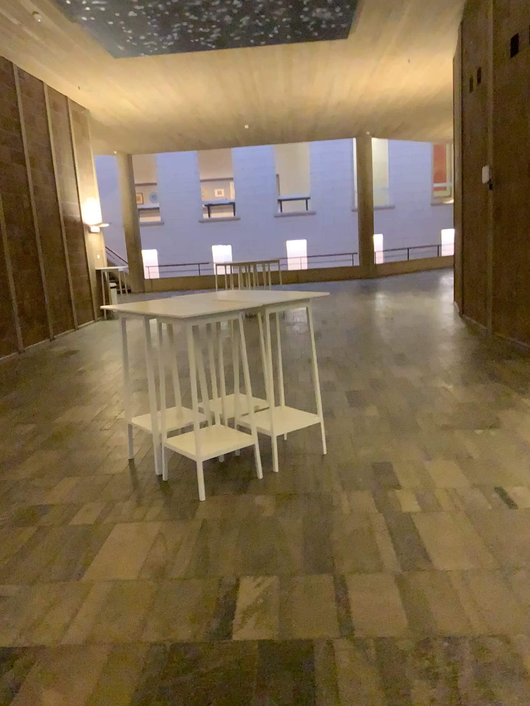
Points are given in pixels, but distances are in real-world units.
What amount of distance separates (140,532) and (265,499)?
0.76m

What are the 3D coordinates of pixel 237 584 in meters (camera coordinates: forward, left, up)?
(2.68, 0.12, -1.10)

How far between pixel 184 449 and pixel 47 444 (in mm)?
1839

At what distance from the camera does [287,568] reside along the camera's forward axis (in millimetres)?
2783

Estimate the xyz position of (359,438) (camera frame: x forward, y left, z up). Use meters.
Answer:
(4.45, -0.72, -0.71)

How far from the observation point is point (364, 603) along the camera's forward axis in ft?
8.13

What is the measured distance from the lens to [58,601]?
8.69 feet

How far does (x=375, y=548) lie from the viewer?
290 cm

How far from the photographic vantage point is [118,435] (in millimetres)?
4906

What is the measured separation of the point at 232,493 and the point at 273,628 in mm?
1337

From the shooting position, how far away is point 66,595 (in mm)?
2688

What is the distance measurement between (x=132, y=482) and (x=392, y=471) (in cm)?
173

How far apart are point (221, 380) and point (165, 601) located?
73.1 inches

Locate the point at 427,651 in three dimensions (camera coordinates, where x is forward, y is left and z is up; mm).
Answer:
(2170, -607, -1133)

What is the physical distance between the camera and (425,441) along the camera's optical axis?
426 cm

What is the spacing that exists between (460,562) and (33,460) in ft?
10.5

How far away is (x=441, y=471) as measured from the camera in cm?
374

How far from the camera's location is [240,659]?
222 cm
